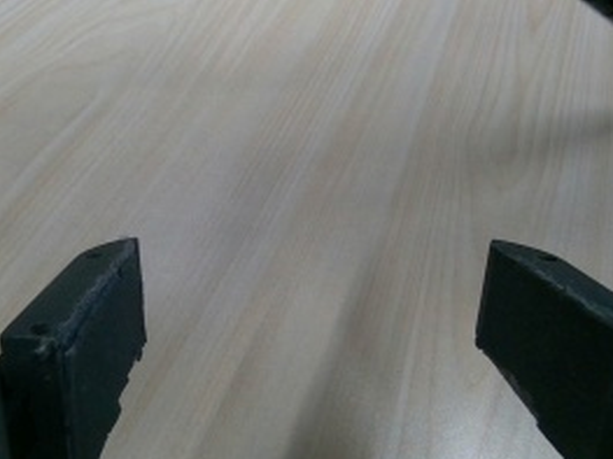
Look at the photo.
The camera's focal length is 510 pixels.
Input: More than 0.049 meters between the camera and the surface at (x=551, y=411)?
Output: Yes
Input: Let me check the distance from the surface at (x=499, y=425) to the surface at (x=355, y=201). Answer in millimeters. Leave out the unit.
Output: 84
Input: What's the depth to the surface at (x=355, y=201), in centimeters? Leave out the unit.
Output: 18.3
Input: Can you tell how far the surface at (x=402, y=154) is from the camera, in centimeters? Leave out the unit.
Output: 20.0
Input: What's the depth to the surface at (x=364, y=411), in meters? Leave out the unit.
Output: 0.140
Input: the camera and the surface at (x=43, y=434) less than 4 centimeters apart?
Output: No
